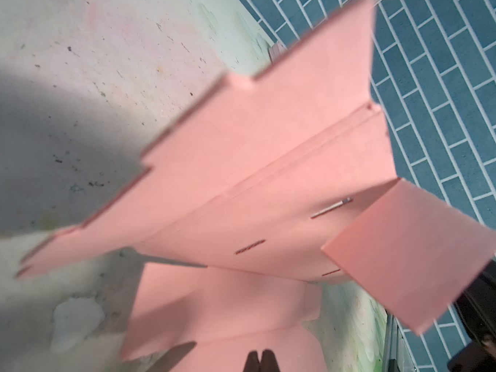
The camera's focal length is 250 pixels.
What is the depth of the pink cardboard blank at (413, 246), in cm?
8.6
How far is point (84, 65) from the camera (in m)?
0.15
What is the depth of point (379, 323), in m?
0.53
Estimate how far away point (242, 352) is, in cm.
16.8
